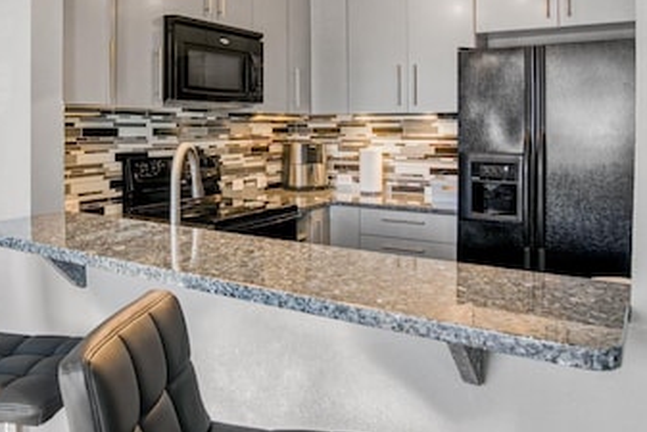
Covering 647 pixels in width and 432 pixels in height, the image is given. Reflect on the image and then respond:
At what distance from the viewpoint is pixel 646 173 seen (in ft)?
3.51

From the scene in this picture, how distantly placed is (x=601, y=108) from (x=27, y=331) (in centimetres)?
256

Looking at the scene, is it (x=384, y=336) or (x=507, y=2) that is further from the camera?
(x=507, y=2)

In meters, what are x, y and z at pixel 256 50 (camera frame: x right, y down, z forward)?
(-0.38, -0.92, 3.38)

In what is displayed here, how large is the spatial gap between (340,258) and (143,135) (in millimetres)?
1933

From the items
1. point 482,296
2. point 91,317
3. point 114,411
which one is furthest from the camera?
point 91,317

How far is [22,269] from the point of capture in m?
1.96

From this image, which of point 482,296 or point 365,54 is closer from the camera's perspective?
point 482,296

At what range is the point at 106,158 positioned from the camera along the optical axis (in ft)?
9.17

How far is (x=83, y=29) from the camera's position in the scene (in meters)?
2.23

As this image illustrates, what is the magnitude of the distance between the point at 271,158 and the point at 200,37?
1.31 m

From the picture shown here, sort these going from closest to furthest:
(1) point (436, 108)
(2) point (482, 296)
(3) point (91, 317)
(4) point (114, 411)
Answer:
1. (4) point (114, 411)
2. (2) point (482, 296)
3. (3) point (91, 317)
4. (1) point (436, 108)

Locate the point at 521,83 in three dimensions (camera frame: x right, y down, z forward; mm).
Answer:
(950, -653, 3106)

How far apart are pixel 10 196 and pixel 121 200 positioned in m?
0.93

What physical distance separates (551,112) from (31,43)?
233 centimetres

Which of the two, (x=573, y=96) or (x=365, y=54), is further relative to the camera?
(x=365, y=54)

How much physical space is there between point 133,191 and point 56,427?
126 cm

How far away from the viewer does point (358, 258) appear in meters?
1.39

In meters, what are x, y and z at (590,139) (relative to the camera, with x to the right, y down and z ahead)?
(1.21, -0.36, 2.99)

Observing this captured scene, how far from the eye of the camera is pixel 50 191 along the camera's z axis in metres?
1.97

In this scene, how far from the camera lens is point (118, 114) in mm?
2846

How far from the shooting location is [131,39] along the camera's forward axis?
257 centimetres

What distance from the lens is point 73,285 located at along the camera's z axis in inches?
71.5
